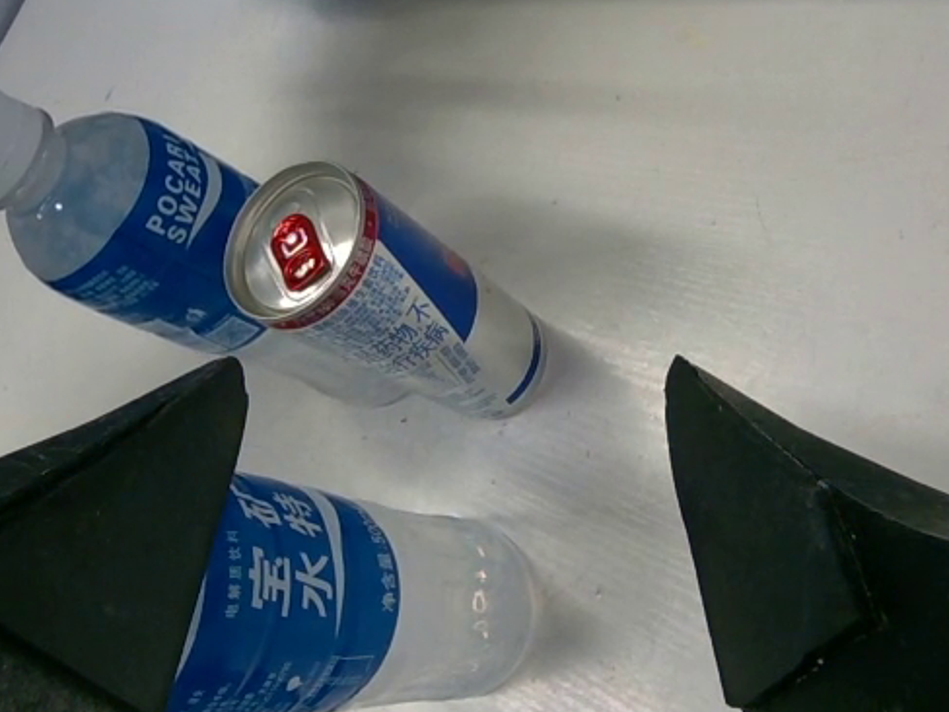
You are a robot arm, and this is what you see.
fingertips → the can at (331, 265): 3.1 in
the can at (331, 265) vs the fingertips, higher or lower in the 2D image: higher
